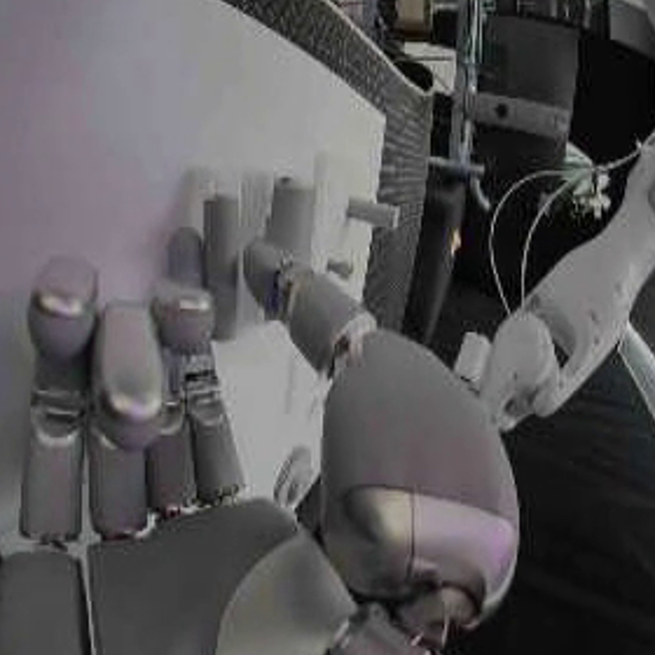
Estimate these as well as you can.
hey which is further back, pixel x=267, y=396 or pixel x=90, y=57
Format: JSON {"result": "pixel x=267, y=396"}
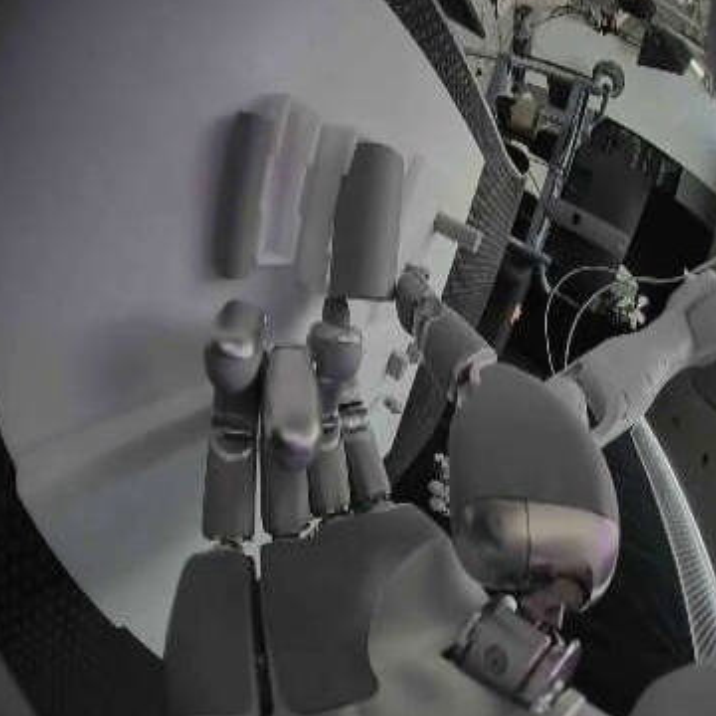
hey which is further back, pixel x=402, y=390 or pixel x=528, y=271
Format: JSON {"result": "pixel x=528, y=271"}
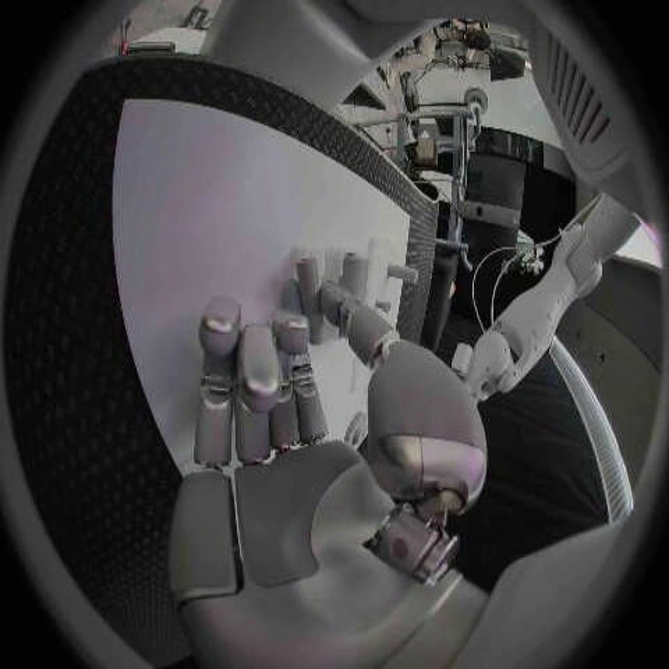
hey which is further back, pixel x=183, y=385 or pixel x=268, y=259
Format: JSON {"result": "pixel x=268, y=259"}
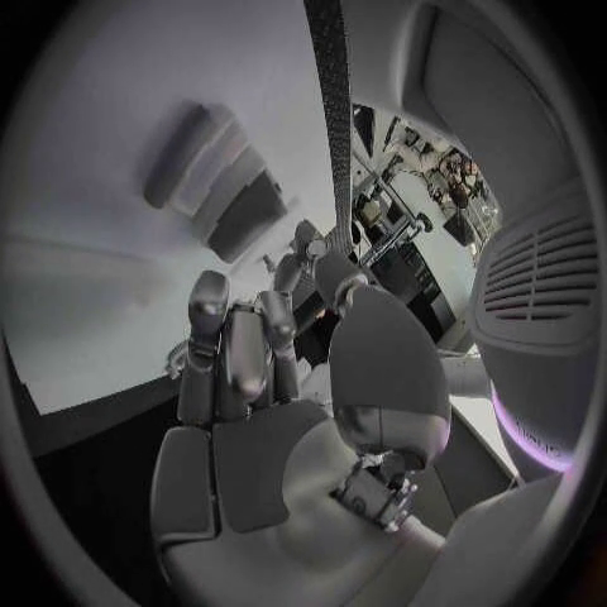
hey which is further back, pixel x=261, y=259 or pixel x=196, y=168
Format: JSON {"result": "pixel x=261, y=259"}
